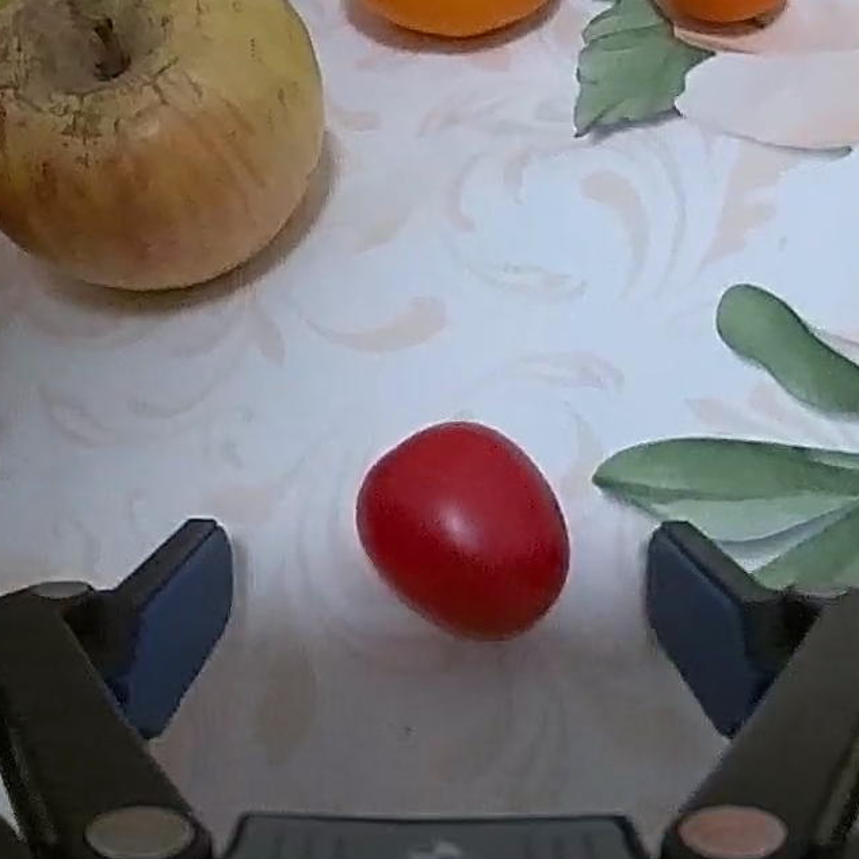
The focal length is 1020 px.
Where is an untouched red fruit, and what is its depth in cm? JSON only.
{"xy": [464, 526], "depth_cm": 15.2}
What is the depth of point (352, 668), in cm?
16.3
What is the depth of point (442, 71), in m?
0.242
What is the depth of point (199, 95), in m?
0.172
